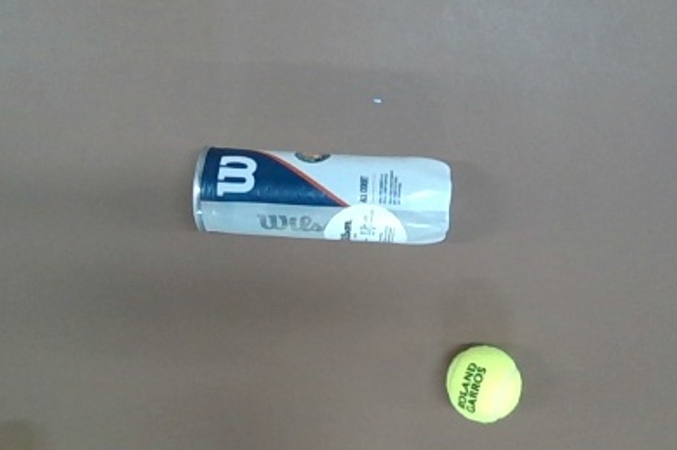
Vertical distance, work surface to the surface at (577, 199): 0.0 cm
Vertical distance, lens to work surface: 61.2 cm
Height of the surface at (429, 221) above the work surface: 6.6 cm
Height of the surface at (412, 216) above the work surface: 6.8 cm
